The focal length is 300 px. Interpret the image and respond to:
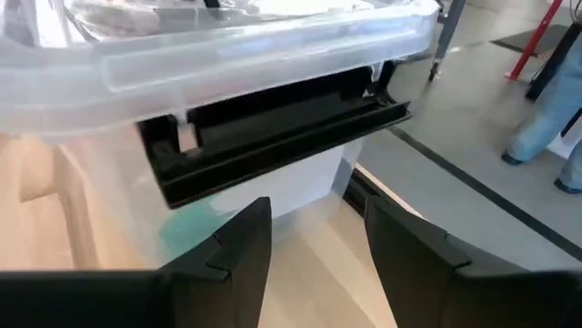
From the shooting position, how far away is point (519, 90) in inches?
80.49

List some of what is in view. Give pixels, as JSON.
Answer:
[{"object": "black handle", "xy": [274, 137]}]

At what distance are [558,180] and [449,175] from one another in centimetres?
46.8

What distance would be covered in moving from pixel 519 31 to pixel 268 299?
3798 mm

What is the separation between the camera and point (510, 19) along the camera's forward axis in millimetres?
3197

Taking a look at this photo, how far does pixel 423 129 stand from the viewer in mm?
1589

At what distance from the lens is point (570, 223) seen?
3.804 feet

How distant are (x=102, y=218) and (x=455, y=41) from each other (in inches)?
121.41

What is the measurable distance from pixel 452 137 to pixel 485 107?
0.494 m

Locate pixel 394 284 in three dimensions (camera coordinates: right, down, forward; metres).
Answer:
(0.029, 0.034, 0.082)

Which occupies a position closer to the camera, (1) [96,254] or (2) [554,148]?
(1) [96,254]

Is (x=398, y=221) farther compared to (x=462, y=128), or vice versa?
(x=462, y=128)

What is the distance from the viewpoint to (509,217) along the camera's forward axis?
3.817 ft

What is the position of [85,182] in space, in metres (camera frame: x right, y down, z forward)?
(-0.176, 0.017, 0.253)

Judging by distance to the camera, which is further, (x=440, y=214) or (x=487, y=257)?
(x=440, y=214)

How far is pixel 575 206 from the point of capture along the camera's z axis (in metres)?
1.238

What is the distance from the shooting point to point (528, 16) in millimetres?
3129

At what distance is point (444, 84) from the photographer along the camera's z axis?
2.044 m
